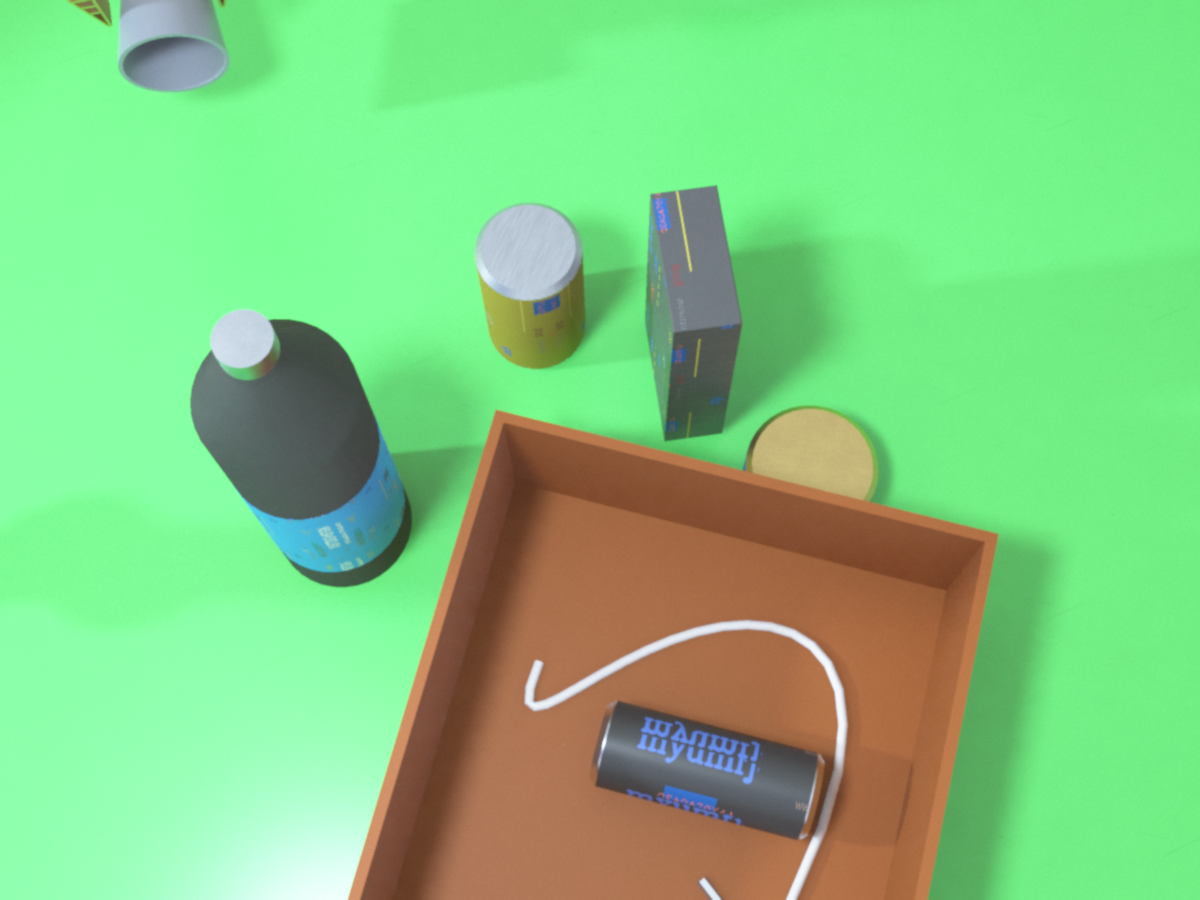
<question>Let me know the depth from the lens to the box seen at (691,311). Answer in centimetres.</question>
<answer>91.5 centimeters</answer>
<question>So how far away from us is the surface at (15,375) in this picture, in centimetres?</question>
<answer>110.8 centimeters</answer>
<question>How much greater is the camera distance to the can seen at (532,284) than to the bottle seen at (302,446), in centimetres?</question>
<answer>16.3 centimeters</answer>
